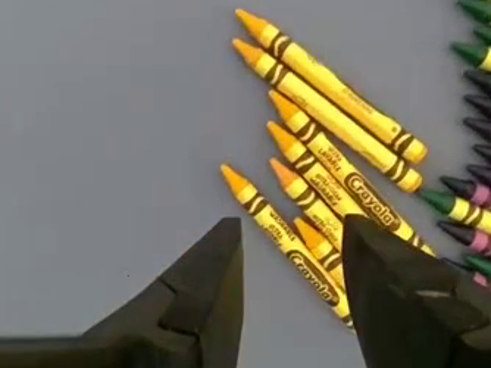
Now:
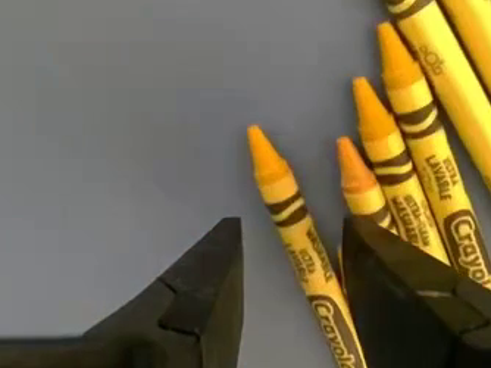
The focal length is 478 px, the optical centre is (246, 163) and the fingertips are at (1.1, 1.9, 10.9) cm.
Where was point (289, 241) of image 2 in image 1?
[262, 223]
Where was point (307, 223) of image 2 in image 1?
[268, 209]
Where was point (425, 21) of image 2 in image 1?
[289, 82]
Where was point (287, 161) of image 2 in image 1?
[246, 178]
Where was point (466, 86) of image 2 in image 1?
[322, 106]
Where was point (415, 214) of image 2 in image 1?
[325, 183]
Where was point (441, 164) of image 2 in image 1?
[327, 151]
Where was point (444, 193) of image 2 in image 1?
[336, 167]
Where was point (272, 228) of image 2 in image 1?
[251, 218]
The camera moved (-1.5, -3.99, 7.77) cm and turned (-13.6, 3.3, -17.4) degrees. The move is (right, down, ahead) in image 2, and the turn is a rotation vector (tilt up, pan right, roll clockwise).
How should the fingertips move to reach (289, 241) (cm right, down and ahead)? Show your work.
Same point in image 1: (262, 223)
Lens distortion: small
Without the rotation = (262, 223) rotated by (13.6, -3.3, 17.4) degrees = (233, 109)
Disparity in y = 109 − 241 = -132 px
Pixels from centre = 109 − 163 = -54 px
Depth = (focal length × move down − pixels from centre × move ahead) / disparity = (478 × (-3.99) − (-54) × 7.77) / (-132) = (-1907.22 − (-419.58)) / (-132) = -1487.64 / (-132) = 11.3 cm
Right of the camera = (x − centre x) × depth / focal length = (289 − 246) × 11.3 / 478 = 1.0 cm
Down from the camera = (y − centre y) × depth / focal length = (241 − 163) × 11.3 / 478 = 1.8 cm
From the fingertips = (right, down, depth) − fingertips = (1.0, 1.8, 11.3) − (1.1, 1.9, 10.9) = (-0.1, -0.1, 0.4) cm
Is that point where the fingertips would close? yes
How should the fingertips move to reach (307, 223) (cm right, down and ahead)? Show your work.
Same point in image 1: (268, 209)
Lens distortion: small
Without the rotation = (268, 209) rotated by (13.6, -3.3, 17.4) degrees = (243, 97)
Disparity in y = 97 − 223 = -126 px
Pixels from centre = 97 − 163 = -66 px
Depth = (focal length × move down − pixels from centre × move ahead) / disparity = (478 × (-3.99) − (-66) × 7.77) / (-126) = (-1907.22 − (-512.82)) / (-126) = -1394.4 / (-126) = 11.1 cm
Right of the camera = (x − centre x) × depth / focal length = (307 − 246) × 11.1 / 478 = 1.4 cm
Down from the camera = (y − centre y) × depth / focal length = (223 − 163) × 11.1 / 478 = 1.4 cm
From the fingertips = (right, down, depth) − fingertips = (1.4, 1.4, 11.1) − (1.1, 1.9, 10.9) = (0.3, -0.5, 0.2) cm
Is that point where the fingertips would close? yes
